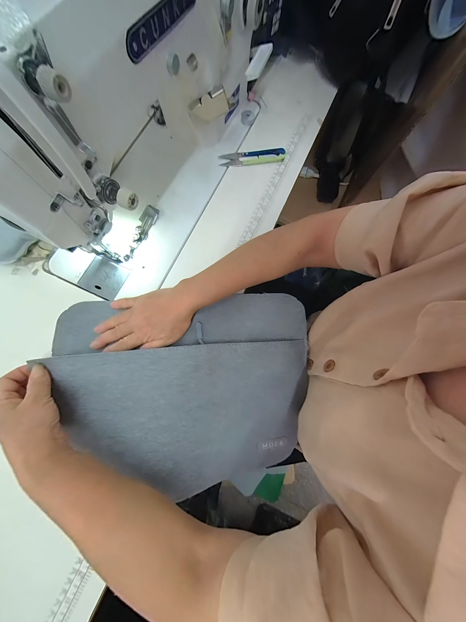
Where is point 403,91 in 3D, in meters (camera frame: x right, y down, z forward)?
(0.338, -0.433, 0.403)

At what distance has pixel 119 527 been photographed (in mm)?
181

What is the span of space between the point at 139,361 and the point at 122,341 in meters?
0.04

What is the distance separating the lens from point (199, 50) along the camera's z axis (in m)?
0.25

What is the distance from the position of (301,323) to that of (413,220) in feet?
0.56

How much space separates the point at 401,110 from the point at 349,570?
68.3 cm

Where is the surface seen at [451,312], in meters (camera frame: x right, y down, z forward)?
(0.135, 0.001, 0.126)

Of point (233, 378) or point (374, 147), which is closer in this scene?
point (233, 378)

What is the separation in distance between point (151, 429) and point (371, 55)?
686mm

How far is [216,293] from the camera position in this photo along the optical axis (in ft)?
0.88

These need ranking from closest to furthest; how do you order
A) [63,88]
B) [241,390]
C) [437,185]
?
[63,88], [437,185], [241,390]

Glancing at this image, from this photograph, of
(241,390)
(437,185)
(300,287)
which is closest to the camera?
(437,185)

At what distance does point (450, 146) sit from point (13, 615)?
3.345ft

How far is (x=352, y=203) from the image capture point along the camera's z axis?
0.52 metres

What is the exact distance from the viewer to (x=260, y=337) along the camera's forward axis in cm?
30.7

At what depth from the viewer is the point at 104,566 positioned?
16.7cm

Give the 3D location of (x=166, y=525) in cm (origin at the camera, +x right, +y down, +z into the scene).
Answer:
(-6.3, 20.1, 19.1)

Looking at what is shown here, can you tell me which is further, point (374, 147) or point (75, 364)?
point (374, 147)

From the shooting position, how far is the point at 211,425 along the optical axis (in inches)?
11.04

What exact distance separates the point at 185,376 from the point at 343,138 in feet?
2.39

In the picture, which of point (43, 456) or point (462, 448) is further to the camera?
point (43, 456)

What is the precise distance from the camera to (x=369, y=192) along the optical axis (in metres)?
0.50

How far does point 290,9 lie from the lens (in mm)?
363
